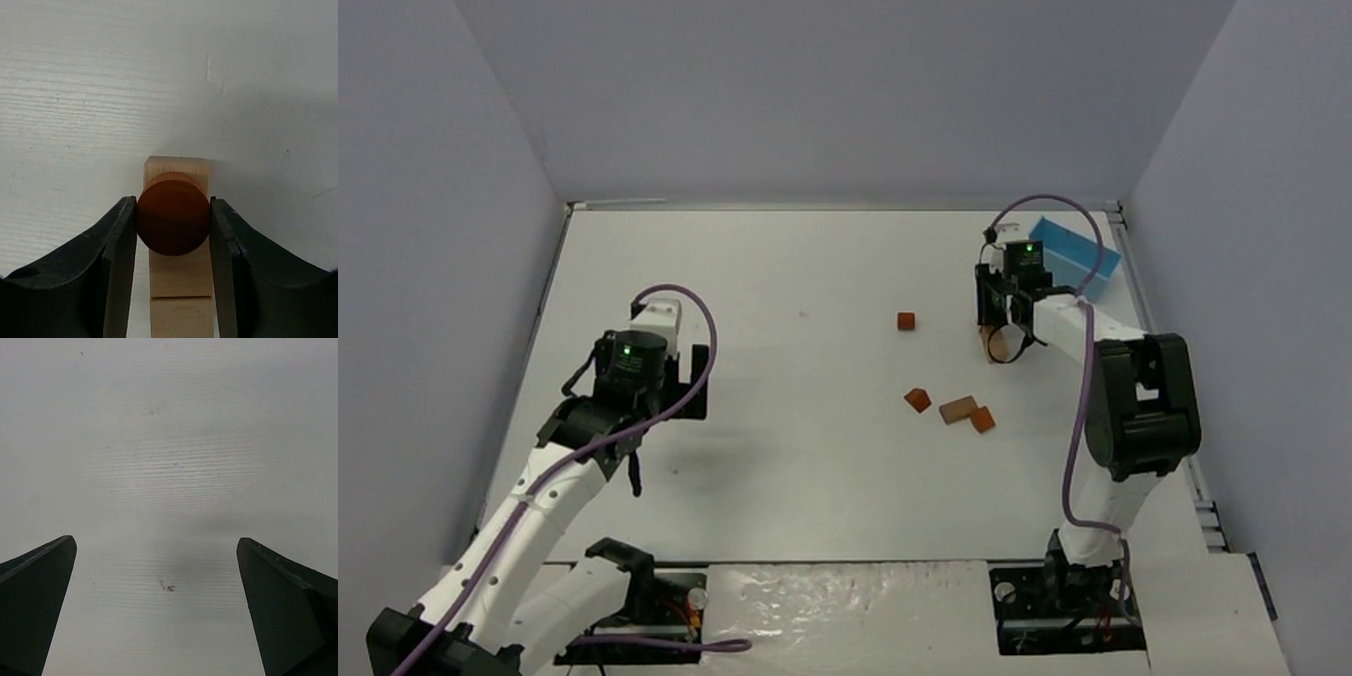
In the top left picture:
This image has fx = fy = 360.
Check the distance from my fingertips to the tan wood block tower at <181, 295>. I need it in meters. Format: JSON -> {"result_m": 0.047}
